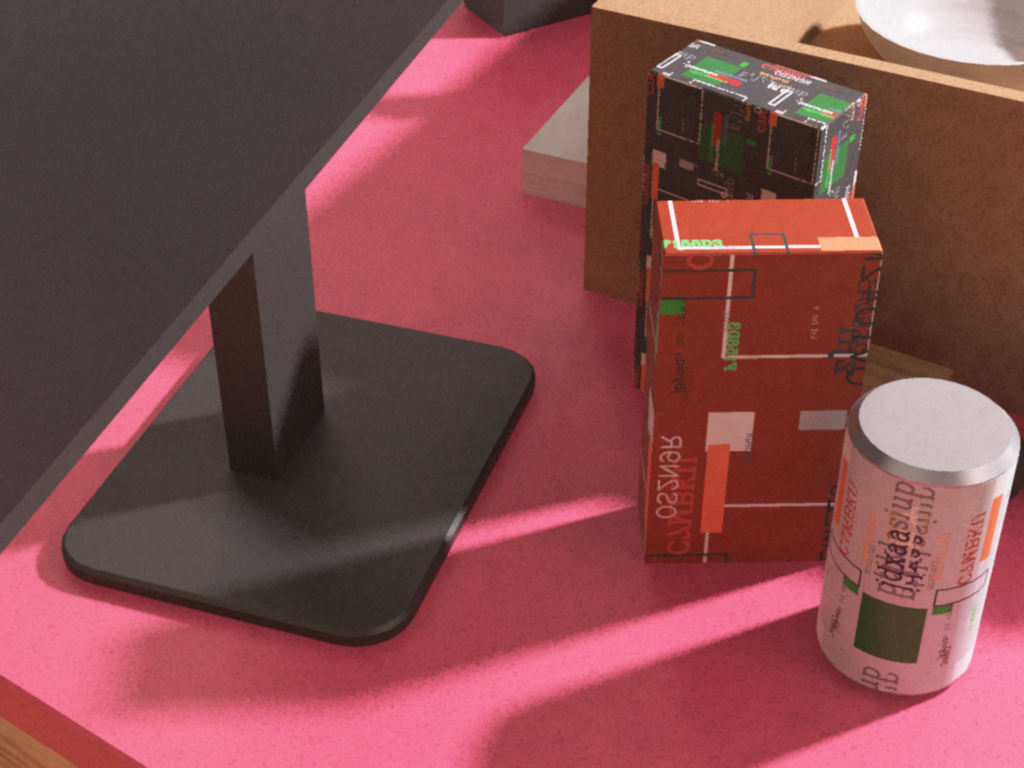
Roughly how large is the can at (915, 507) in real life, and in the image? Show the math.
Physical size ≈ 13.2 cm
Endpoints: (874, 689), (945, 381)
Apparent size = √((945 - 874)² + (689 - 381)²) = 316 px
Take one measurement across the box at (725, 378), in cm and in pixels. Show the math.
Physical size ≈ 9.0 cm
Endpoints: (645, 374), (861, 387)
Apparent size = √((861 - 645)² + (387 - 374)²) = 216 px
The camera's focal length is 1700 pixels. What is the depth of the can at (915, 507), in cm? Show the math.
Distance = focal length × physical size / apparent size = 1700 × 13.2 / 316 = 71.0 cm
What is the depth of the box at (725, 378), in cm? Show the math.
Distance = focal length × physical size / apparent size = 1700 × 9.0 / 216 = 70.8 cm
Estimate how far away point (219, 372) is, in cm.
77.6
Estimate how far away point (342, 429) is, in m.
0.837
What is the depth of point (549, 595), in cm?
75.9
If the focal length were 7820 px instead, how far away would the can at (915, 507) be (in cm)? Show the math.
Distance = focal length × physical size / apparent size = 7820 × 13.2 / 316 = 326.7 cm
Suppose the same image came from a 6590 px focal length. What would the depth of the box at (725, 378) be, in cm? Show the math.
Distance = focal length × physical size / apparent size = 6590 × 9.0 / 216 = 274.6 cm
